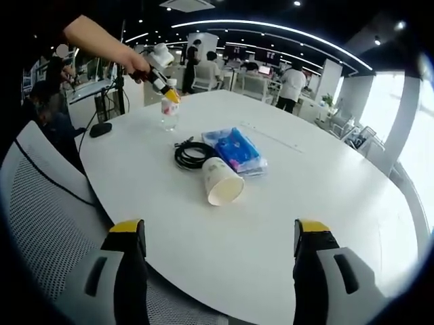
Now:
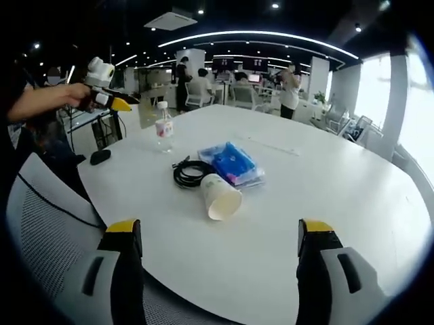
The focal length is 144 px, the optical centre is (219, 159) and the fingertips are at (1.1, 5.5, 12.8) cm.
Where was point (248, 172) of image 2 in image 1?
[251, 161]
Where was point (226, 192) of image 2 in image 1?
[228, 177]
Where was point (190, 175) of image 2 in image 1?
[192, 156]
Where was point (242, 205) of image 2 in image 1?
[242, 193]
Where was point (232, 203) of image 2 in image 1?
[234, 190]
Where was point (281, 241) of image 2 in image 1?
[277, 235]
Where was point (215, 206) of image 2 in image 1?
[216, 191]
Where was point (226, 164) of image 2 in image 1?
[229, 150]
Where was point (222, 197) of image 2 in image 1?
[224, 182]
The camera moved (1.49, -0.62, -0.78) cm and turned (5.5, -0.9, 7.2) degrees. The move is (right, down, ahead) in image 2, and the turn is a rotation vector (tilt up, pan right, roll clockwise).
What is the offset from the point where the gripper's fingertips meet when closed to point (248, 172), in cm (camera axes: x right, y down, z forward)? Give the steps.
Match in image 1: (251, 161)
Lens distortion: small
Corrected for the turn = (251, 161) rotated by (-5.5, 0.9, -7.2) degrees = (254, 171)
Shift in x = 254 - 248 = 6 px, too small to triangulate
Estimated depth ~ 34.8 cm
Right of the camera ~ 7.2 cm
Down from the camera ~ 3.3 cm
Offset = (right, down, depth) - fingertips = (7.2, 3.3, 34.8) - (1.1, 5.5, 12.8) = (6.1, -2.2, 22.0) cm
Is that point where the fingertips would close? no
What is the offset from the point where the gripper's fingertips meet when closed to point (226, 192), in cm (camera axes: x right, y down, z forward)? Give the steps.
Match in image 1: (228, 177)
Lens distortion: small
Corrected for the turn = (228, 177) rotated by (-5.5, 0.9, -7.2) degrees = (234, 190)
Shift in x = 234 - 226 = 8 px, too small to triangulate
Estimated depth ~ 25.2 cm
Right of the camera = (x - centre x) * depth / focal length = (226 - 219) * 25.2 / 144 = 1.2 cm
Down from the camera = (y - centre y) * depth / focal length = (192 - 159) * 25.2 / 144 = 5.8 cm
Offset = (right, down, depth) - fingertips = (1.2, 5.8, 25.2) - (1.1, 5.5, 12.8) = (0.1, 0.3, 12.4) cm
Is that point where the fingertips would close? no
